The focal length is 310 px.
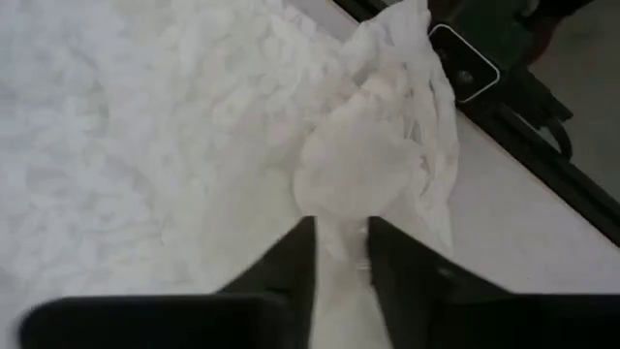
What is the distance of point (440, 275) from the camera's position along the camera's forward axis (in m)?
0.065

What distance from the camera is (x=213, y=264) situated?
0.199 m

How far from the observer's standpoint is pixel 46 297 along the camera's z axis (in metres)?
0.202

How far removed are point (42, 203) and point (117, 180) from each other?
0.181 ft

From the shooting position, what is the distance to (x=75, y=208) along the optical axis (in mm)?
210

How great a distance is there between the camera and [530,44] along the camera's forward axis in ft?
0.546

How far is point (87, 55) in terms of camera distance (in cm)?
21.6

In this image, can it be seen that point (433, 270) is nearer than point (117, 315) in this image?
No

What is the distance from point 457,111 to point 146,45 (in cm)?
22.0

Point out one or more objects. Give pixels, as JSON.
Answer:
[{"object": "white garment", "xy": [341, 208]}]

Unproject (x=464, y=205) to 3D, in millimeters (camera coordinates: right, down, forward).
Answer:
(101, 18, 208)

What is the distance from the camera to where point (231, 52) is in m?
0.209

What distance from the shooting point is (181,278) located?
19.9 centimetres

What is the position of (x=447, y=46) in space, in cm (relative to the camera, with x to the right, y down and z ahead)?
(7.7, -7.5, 17.8)

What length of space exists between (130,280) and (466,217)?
223mm

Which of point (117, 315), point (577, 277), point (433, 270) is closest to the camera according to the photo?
point (117, 315)

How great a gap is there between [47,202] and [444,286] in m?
0.255

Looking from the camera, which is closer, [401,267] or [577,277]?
[401,267]
